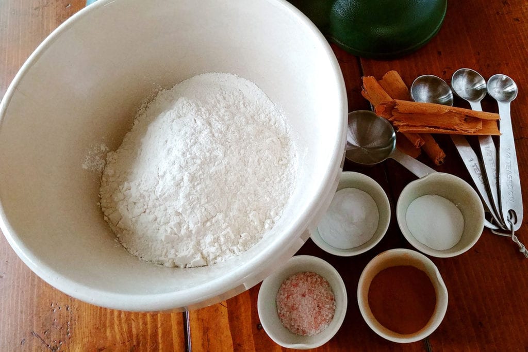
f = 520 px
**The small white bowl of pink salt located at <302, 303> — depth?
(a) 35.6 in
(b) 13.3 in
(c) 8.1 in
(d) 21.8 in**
(b)

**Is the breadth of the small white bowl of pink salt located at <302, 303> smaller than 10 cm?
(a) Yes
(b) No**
(a)

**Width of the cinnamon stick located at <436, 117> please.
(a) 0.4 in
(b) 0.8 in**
(b)

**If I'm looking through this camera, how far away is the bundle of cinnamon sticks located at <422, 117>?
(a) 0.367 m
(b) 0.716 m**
(a)

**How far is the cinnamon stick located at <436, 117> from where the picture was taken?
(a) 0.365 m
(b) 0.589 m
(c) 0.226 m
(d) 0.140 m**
(a)

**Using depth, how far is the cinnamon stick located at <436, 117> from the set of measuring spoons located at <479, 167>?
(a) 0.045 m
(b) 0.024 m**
(a)

